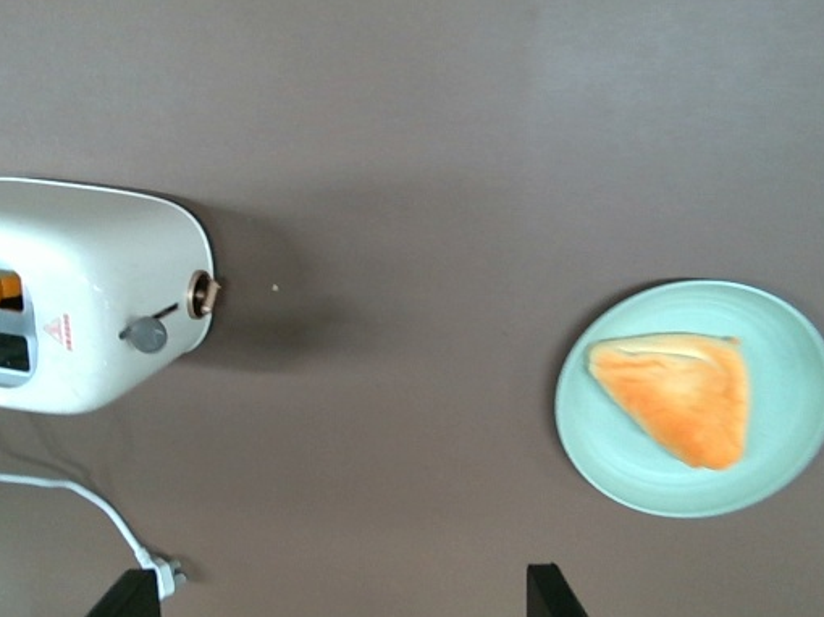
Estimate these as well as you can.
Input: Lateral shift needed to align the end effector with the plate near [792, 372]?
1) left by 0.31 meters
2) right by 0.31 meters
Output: 2) right by 0.31 meters
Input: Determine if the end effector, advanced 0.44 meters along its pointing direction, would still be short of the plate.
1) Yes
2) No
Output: 2) No
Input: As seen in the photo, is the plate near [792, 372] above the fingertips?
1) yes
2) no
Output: 1) yes
